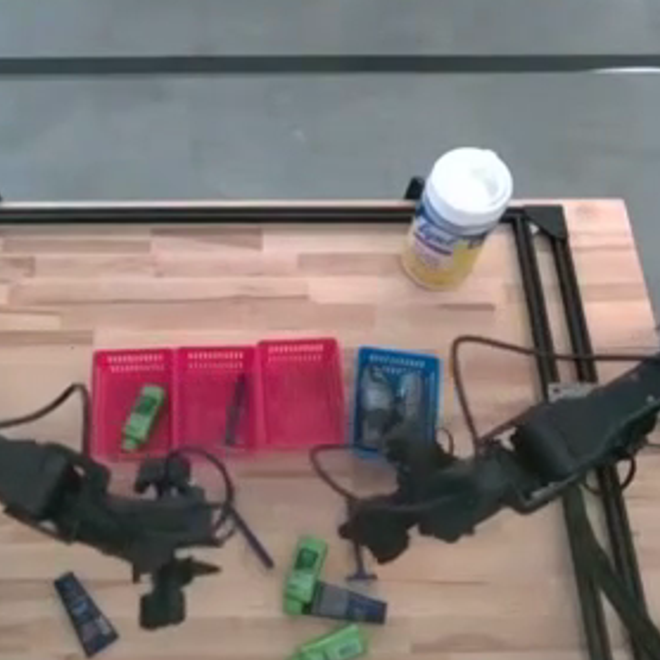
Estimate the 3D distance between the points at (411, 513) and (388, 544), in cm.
6.3
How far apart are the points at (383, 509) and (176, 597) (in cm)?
22.6
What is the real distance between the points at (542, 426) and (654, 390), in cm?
10.0
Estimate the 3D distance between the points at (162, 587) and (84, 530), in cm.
11.6
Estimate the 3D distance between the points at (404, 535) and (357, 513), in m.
0.053
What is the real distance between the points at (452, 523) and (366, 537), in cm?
10.6
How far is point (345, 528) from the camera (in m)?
0.834
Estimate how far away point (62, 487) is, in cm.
71.7
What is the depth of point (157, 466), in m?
0.861
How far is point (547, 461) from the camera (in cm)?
69.0
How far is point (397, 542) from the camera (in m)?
0.752
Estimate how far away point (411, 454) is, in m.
0.781
